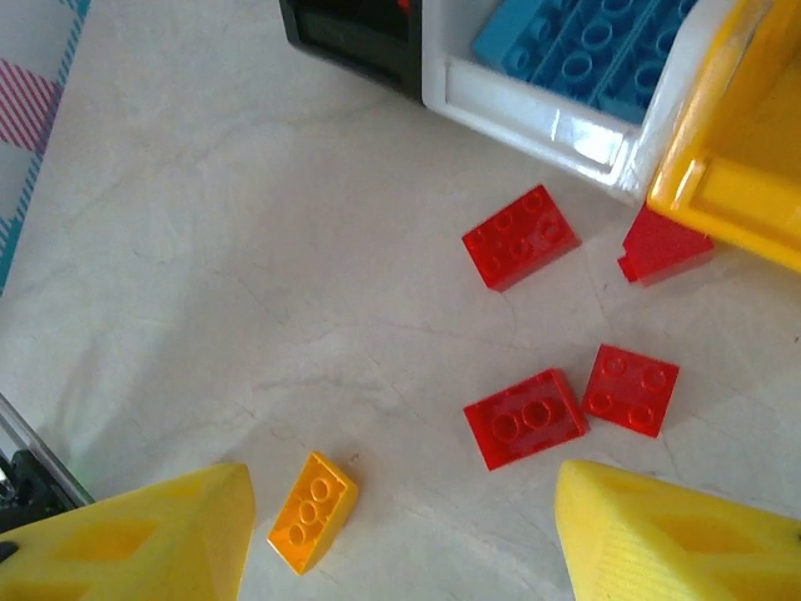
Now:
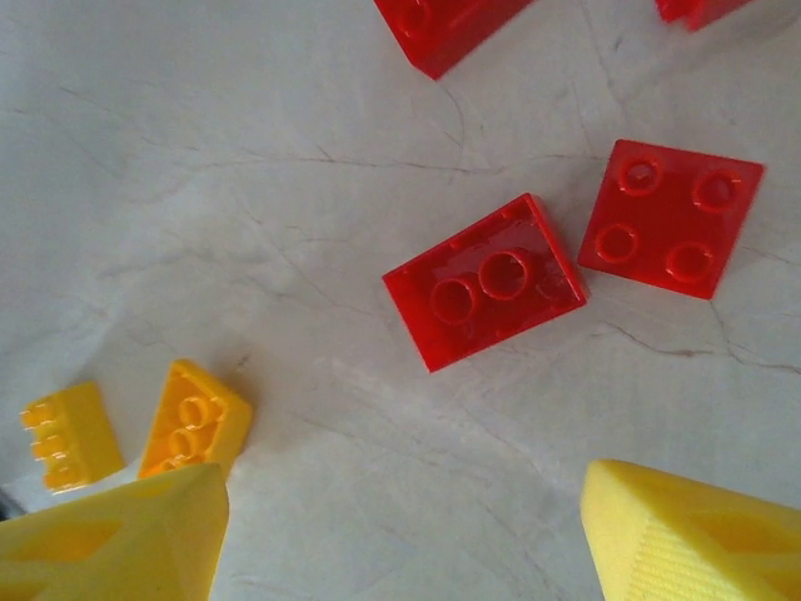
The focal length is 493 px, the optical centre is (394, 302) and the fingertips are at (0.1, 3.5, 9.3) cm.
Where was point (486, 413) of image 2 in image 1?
[524, 506]
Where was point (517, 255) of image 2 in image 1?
[545, 403]
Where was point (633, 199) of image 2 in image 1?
[609, 378]
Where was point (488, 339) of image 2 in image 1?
[527, 453]
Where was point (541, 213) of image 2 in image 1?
[560, 380]
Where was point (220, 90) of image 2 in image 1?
[362, 280]
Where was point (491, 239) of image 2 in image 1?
[530, 391]
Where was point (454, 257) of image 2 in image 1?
[508, 400]
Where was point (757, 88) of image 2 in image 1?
[681, 320]
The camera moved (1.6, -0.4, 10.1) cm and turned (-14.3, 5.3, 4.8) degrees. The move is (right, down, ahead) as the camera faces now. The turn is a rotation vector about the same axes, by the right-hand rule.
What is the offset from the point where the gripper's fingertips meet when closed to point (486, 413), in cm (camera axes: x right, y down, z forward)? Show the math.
In image 1: (524, 506)
Lens distortion: small
With the camera's turn undone = (524, 506) rotated by (14.3, -5.3, -4.8) degrees = (480, 362)
Shift in y = 362 - 413 = -51 px
Pixels from centre = 362 - 302 = 60 px
Depth = (focal length · move down - pixels from centre · move ahead) / shift = (493 · (-0.4) - 60 · 10.1) / (-51) = (-197.2 - 606) / (-51) = -803.2 / (-51) = 15.7 cm
Right of the camera = (x - centre x) · depth / focal length = (486 - 394) · 15.7 / 493 = 2.9 cm
Down from the camera = (y - centre y) · depth / focal length = (413 - 302) · 15.7 / 493 = 3.5 cm
Offset = (right, down, depth) - fingertips = (2.9, 3.5, 15.7) - (0.1, 3.5, 9.3) = (2.8, 0.0, 6.4) cm
Would closing now pinch that exact spot? no
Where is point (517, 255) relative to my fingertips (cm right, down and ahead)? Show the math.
In image 1: (545, 403)
Lens distortion: small, but there's too little parallax to triangulate reliably
Depth ≈ 12.6 cm
Right of the camera = (x - centre x) · depth / focal length = (517 - 394) · 12.6 / 493 = 3.1 cm
Down from the camera = (y - centre y) · depth / focal length = (255 - 302) · 12.6 / 493 = -1.2 cm
Offset = (right, down, depth) - fingertips = (3.1, -1.2, 12.6) - (0.1, 3.5, 9.3) = (3.0, -4.7, 3.3) cm
Would closing now pinch that exact spot? no
